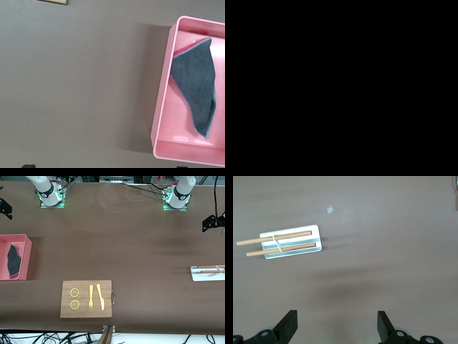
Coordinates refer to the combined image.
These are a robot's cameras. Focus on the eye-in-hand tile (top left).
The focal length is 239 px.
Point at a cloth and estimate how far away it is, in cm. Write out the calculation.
Location: (196, 81)
Endpoints: (189, 47), (199, 133)
Size in pixels = sqrt((199 - 189)**2 + (133 - 47)**2) = 87 px
Physical size ~ 22.8 cm
Distance from the camera = focal length * physical size / size in pixels = 239 * 22.8 / 87 = 62.6 cm
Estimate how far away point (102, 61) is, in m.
0.61
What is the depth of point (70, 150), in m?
0.63
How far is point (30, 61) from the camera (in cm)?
59.6
